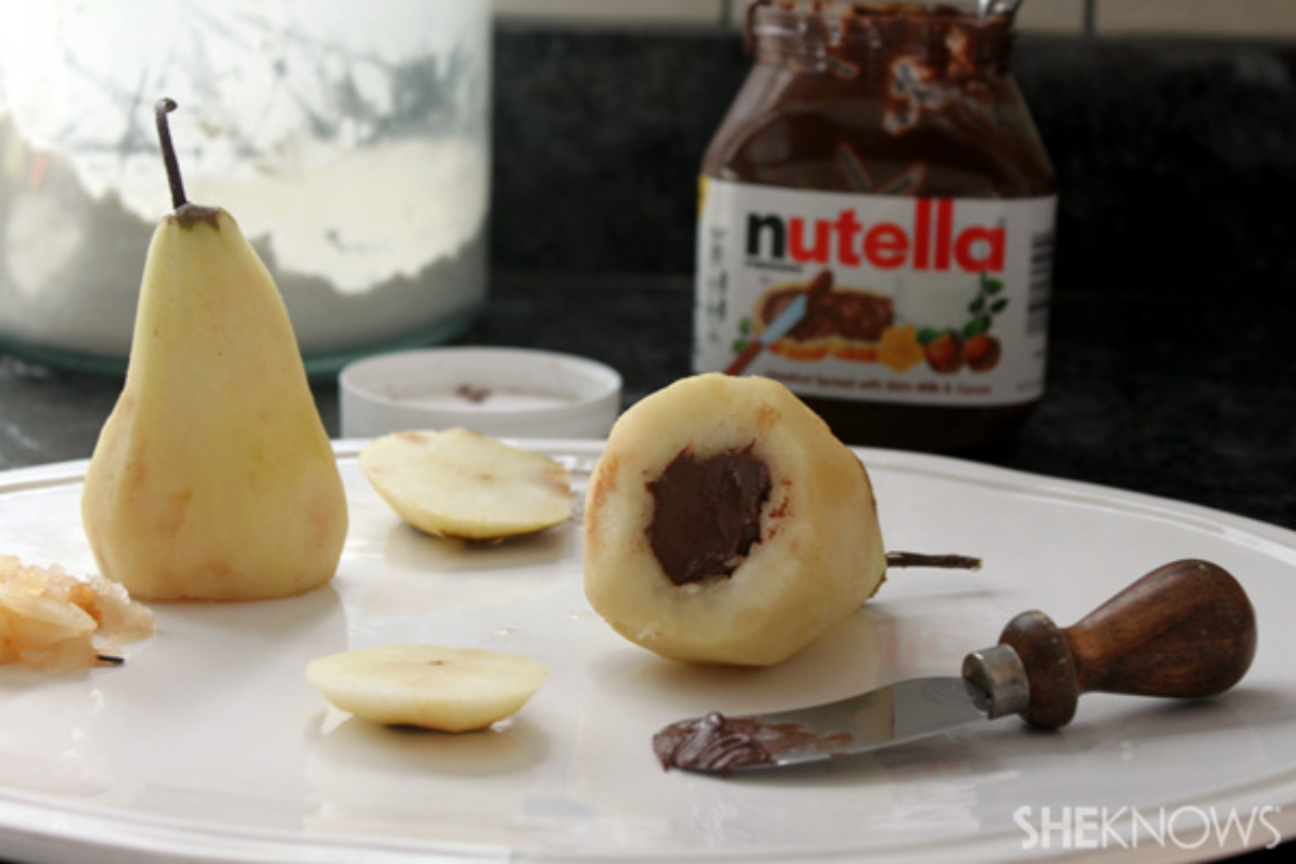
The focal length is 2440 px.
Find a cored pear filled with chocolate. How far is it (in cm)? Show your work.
Location: (729, 523)
Opposite edges: (590, 489), (884, 564)
Apparent size = √((884 − 590)² + (564 − 489)²) = 303 px
Real size ≈ 6.9 cm
Distance from the camera = focal length × real size ÷ apparent size = 2440 × 6.9 ÷ 303 = 55.6 cm
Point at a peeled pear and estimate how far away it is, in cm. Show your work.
Location: (212, 428)
Opposite edges: (169, 100), (221, 597)
Apparent size = √((221 − 169)² + (597 − 100)²) = 500 px
Real size ≈ 11.8 cm
Distance from the camera = focal length × real size ÷ apparent size = 2440 × 11.8 ÷ 500 = 57.6 cm
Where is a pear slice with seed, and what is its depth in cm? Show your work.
Location: (428, 685)
Opposite edges: (307, 679), (538, 687)
Apparent size = √((538 − 307)² + (687 − 679)²) = 231 px
Real size ≈ 4.9 cm
Distance from the camera = focal length × real size ÷ apparent size = 2440 × 4.9 ÷ 231 = 51.8 cm
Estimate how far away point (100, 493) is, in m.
0.580
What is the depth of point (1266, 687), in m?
0.541
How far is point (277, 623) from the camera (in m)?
0.575
